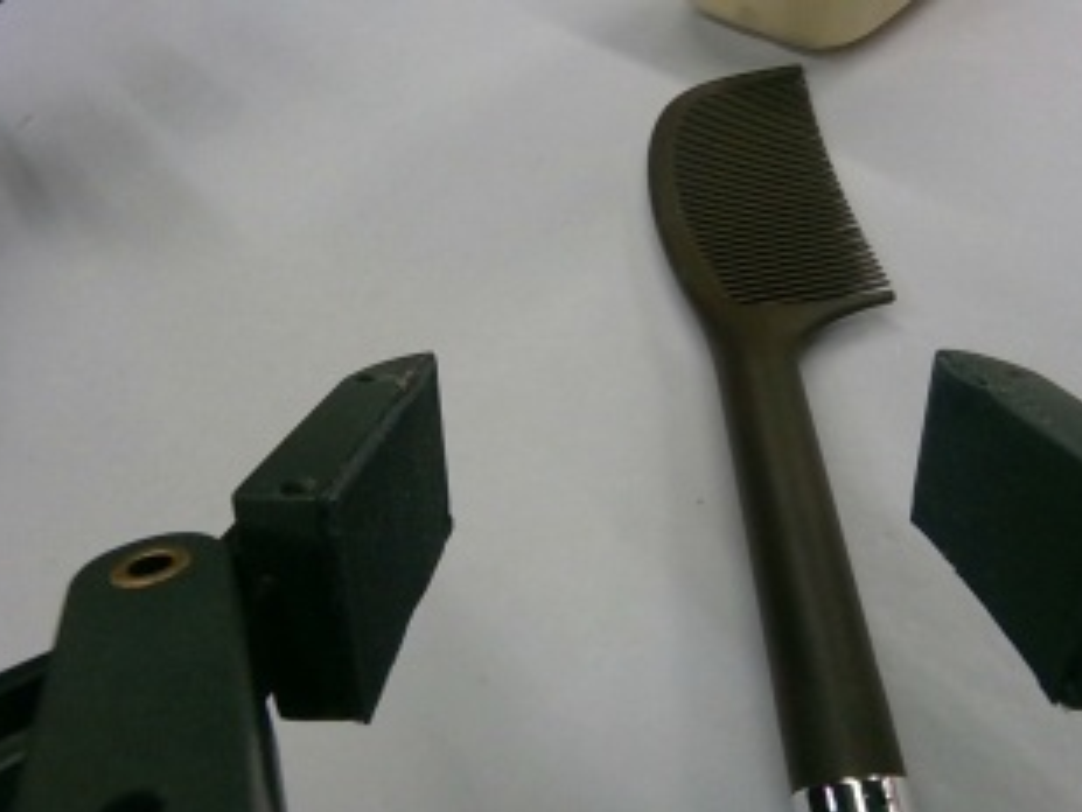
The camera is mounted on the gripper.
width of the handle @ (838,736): 2 centimetres.
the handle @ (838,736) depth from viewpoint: 12 centimetres.
